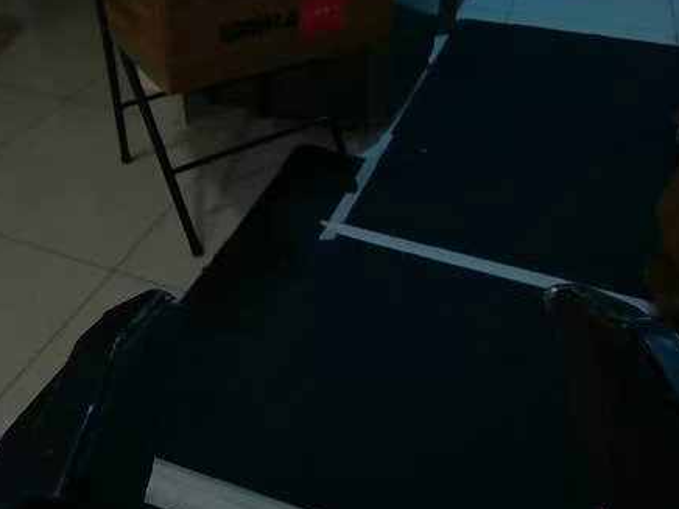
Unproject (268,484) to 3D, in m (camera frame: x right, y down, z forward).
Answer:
(-0.101, 0.327, 0.921)

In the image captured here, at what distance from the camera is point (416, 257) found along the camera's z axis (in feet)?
4.152

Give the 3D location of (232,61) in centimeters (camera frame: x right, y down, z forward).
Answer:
(-16.9, -30.6, 99.5)

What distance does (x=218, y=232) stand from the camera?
4.346ft

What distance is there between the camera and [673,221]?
1.072 m

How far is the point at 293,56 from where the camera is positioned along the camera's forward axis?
105.4 cm

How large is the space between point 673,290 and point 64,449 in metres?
1.217

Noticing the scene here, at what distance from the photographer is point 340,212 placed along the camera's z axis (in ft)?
4.474

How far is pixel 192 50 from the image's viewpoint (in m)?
0.946

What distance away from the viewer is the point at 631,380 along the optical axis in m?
0.083

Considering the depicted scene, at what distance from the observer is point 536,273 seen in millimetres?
1237

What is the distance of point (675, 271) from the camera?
1.115 meters

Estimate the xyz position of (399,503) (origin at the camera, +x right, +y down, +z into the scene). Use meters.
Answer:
(0.083, 0.346, 0.906)

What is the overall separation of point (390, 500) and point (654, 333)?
893mm
